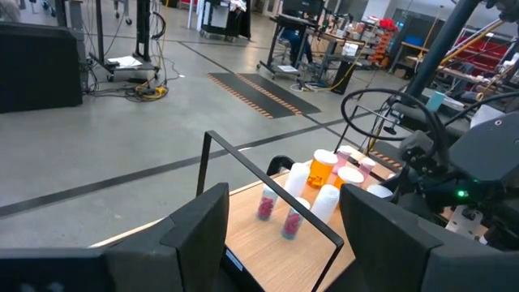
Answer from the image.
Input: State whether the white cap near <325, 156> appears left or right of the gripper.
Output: right
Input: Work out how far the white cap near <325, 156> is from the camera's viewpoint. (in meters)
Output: 0.493 meters
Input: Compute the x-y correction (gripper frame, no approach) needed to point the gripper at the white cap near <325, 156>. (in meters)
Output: right 0.108 meters; down 0.128 meters
